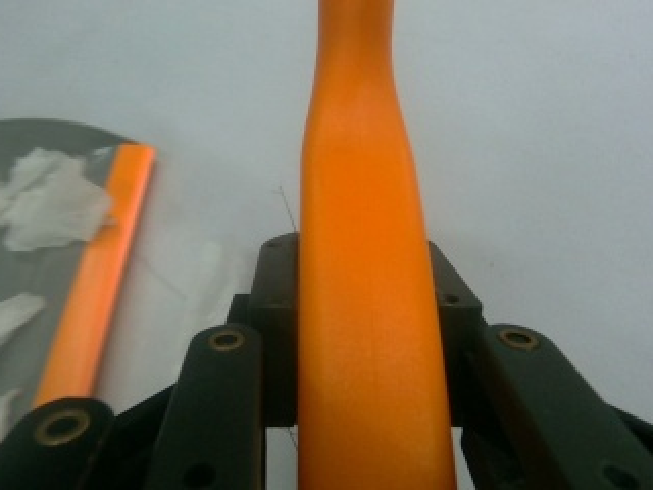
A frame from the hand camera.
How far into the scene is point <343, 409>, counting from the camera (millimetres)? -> About 67 mm
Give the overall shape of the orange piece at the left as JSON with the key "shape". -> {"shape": "long straight bar"}
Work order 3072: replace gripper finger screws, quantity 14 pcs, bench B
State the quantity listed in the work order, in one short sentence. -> The quantity listed is 14 pcs.
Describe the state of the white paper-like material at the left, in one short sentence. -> It is crumpled.
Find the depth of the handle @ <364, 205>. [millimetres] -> About 84 mm
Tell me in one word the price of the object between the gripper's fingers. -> Unknown
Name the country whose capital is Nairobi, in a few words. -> Kenya, in East Africa
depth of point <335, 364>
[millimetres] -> About 70 mm
